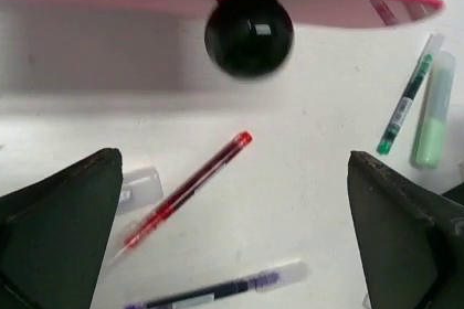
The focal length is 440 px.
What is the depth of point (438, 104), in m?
0.416
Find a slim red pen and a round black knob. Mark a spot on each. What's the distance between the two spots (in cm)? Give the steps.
Slim red pen: pixel (190, 190), depth ~ 29.6 cm
Round black knob: pixel (250, 36), depth ~ 13.9 cm
Difference in the image plane ~ 8.7 cm
Depth difference = 29.6 - 13.9 = 15.7 cm
Distance = sqrt(difference in the image plane**2 + depth difference**2) = sqrt(8.7**2 + 15.7**2) = 17.9 cm
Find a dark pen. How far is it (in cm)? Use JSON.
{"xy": [201, 296], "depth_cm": 29.6}
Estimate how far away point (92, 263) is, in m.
0.124
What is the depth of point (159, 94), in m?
0.290
